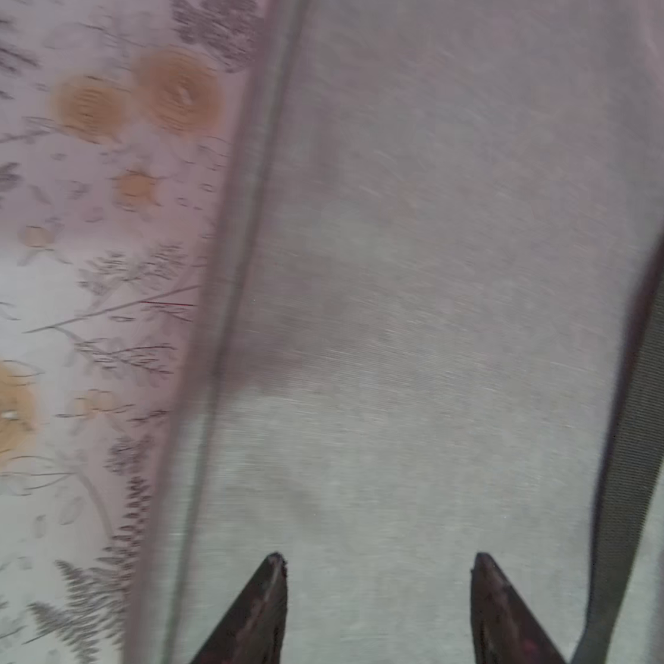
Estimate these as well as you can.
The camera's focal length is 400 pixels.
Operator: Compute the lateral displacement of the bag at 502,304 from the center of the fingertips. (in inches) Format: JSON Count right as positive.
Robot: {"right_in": 1.9}
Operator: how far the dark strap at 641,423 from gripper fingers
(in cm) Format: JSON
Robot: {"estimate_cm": 16.7}
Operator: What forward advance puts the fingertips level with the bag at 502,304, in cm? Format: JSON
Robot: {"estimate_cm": 9.0}
